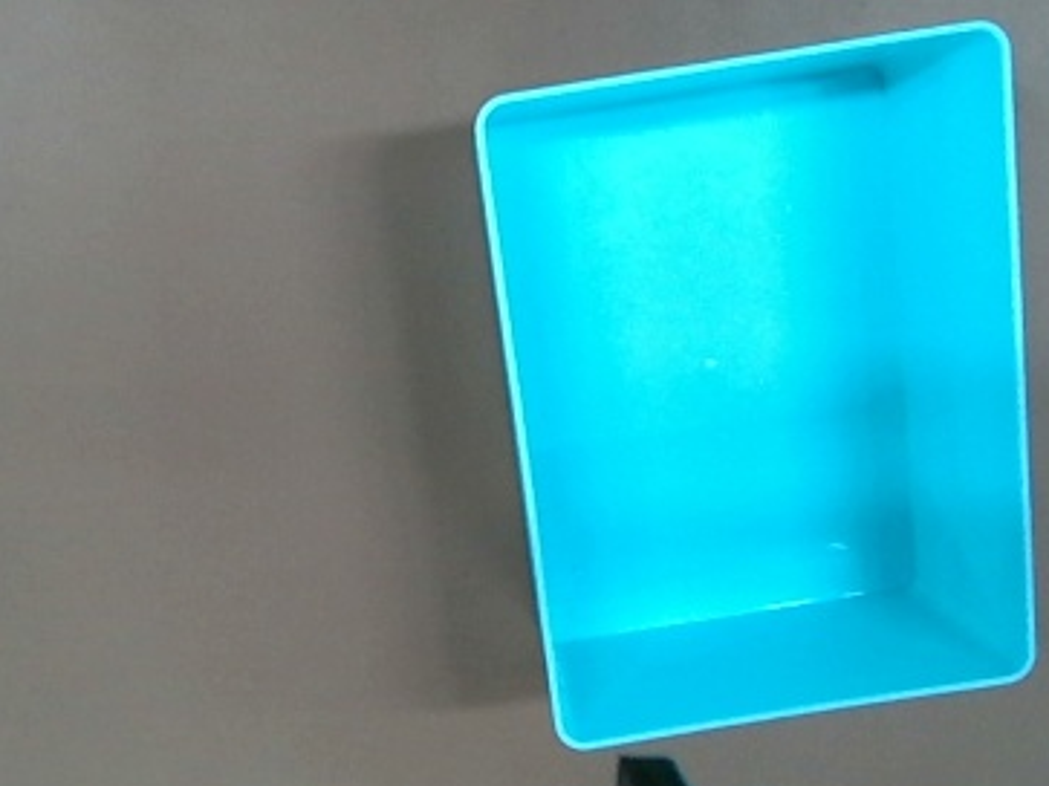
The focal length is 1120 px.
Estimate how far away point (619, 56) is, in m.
0.594
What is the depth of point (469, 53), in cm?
59.3
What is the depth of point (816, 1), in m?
0.591
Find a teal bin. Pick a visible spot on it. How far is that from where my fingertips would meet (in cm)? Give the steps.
Where the fingertips would meet: pixel (297, 778), depth ≈ 16.4 cm
Teal bin: pixel (758, 252), depth ≈ 60.9 cm
Ahead = object depth - fingertip depth = 60.9 - 16.4 = 44.5 cm
Right of the fingertips ≈ 22.2 cm
Down from the fingertips ≈ -12.5 cm
Distance = sqrt(ahead^2 + right^2 + down^2) = sqrt(44.5^2 + 22.2^2 + (-12.5)^2) = 51.3 cm
